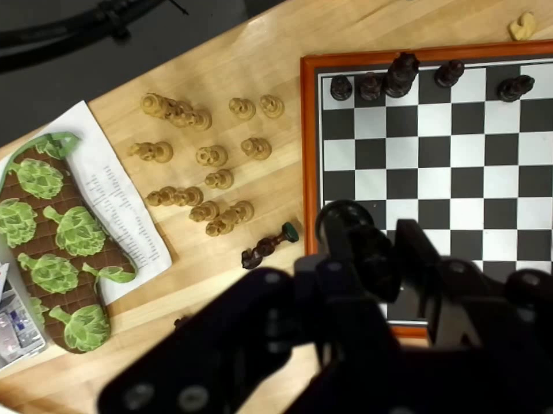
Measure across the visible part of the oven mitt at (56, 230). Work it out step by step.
True size ≈ 30.7 cm
Edges: (20, 148), (105, 340)
Apparent size = √((105 − 20)² + (340 − 148)²) = 210 px
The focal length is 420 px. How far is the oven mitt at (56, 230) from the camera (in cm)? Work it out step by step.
Distance from the camera = focal length × true size ÷ apparent size = 420 × 30.7 ÷ 210 = 61.4 cm
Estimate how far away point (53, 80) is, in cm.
161.5
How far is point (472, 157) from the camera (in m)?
0.524
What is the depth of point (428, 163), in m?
0.533
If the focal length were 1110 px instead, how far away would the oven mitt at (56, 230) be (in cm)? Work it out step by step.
Distance from the camera = focal length × true size ÷ apparent size = 1110 × 30.7 ÷ 210 = 162.3 cm
